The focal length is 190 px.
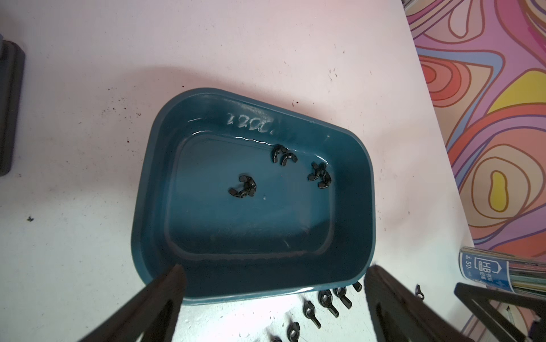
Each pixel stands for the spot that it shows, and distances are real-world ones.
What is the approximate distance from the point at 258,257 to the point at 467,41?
0.653 meters

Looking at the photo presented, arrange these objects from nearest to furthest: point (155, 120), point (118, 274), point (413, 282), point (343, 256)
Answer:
point (155, 120) → point (118, 274) → point (343, 256) → point (413, 282)

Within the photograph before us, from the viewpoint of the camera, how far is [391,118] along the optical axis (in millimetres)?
391

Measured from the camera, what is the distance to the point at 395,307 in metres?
0.073

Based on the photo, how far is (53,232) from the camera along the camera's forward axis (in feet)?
0.524

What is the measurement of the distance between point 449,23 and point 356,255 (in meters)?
0.599

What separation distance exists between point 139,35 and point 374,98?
1.265 feet

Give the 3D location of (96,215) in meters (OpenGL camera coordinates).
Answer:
(-0.161, -0.040, -0.173)

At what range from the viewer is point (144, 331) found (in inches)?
2.80

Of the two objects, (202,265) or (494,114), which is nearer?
(202,265)

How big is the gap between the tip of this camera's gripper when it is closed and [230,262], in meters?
0.130

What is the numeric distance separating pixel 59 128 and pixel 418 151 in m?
0.561

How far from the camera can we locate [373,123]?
0.362 m

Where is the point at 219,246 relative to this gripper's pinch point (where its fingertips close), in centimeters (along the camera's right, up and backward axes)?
(-6.0, -3.1, -11.6)

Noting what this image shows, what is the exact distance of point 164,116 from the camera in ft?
0.492

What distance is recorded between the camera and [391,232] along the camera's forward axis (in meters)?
0.336

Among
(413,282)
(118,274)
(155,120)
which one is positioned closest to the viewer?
(155,120)

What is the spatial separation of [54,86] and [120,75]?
52 millimetres

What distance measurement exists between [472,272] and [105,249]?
0.625 metres

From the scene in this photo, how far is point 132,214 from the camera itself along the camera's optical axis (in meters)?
0.184

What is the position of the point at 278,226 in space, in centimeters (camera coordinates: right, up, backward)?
(0.7, -7.0, -24.5)

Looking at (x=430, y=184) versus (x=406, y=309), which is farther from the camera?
(x=430, y=184)

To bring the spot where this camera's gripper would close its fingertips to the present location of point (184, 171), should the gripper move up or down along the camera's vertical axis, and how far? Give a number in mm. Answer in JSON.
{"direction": "up", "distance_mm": 47}

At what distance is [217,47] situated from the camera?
24.9 centimetres

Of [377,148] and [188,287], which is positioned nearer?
[188,287]

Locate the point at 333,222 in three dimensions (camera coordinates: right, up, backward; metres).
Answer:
(0.087, -0.074, -0.280)

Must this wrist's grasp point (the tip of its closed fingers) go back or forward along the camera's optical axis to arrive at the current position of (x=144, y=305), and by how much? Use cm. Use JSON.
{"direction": "back", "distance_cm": 2.6}
